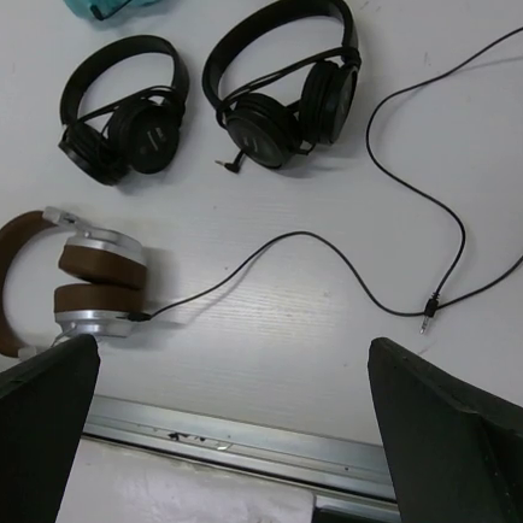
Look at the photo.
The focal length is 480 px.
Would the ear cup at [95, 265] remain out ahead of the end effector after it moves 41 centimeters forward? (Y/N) N
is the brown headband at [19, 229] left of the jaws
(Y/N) Y
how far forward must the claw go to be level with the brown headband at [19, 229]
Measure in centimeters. The brown headband at [19, 229]: 29.4 centimeters.
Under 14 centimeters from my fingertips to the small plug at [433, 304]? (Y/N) N
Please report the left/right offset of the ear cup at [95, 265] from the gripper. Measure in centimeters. That's 13.1 centimeters to the left.
